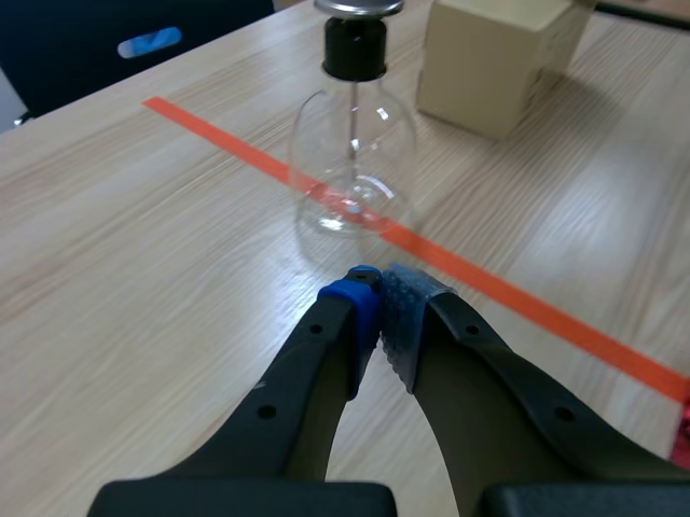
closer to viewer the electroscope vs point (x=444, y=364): point (x=444, y=364)
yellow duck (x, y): no yellow duck in this image
